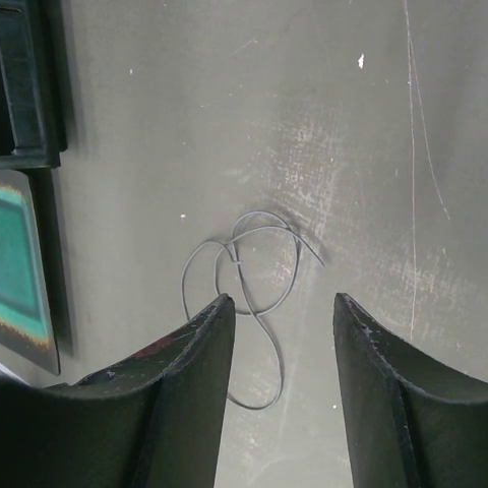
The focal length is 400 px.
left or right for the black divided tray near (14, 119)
Easy: left.

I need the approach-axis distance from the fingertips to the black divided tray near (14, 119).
Roughly 175 millimetres.

